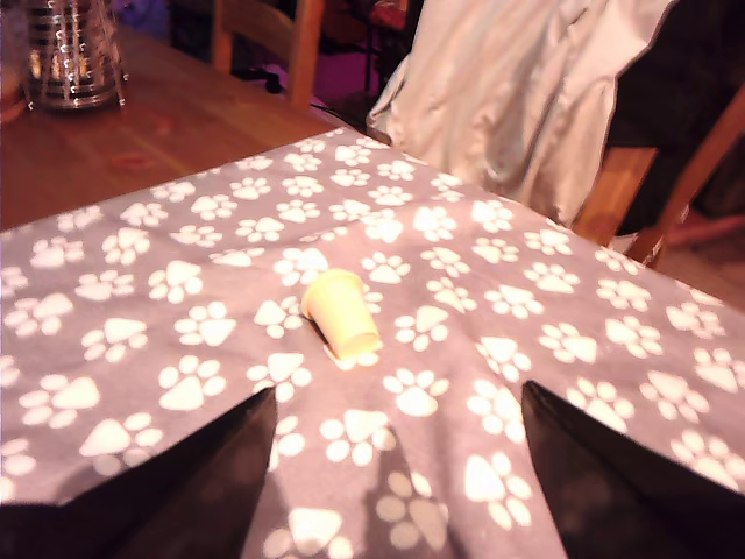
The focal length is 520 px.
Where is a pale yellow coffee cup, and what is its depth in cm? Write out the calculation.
Location: (332, 303)
Edges: (324, 273), (351, 357)
Apparent span = sqrt((351 - 324)**2 + (357 - 273)**2) = 88 px
Real span ~ 4.7 cm
Distance from the camera = focal length * real span / apparent span = 520 * 4.7 / 88 = 27.8 cm
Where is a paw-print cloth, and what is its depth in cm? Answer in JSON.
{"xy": [151, 309], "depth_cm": 29.8}
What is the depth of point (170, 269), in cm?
32.3
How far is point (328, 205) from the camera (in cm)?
41.0
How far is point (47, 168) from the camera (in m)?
0.431
